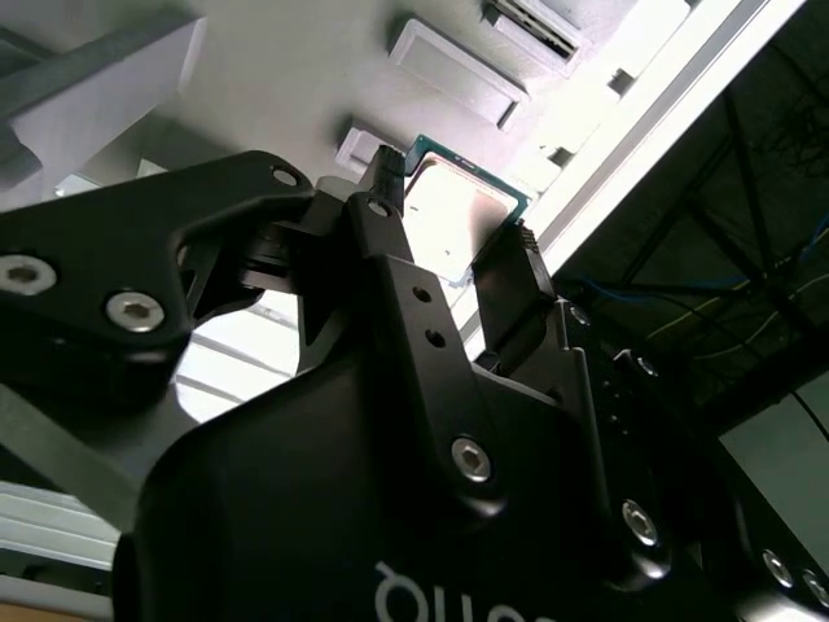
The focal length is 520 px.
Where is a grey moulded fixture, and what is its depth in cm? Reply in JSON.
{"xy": [424, 52], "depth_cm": 19.7}
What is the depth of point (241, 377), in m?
0.331
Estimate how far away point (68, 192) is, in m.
0.244
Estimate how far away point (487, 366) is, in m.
0.139
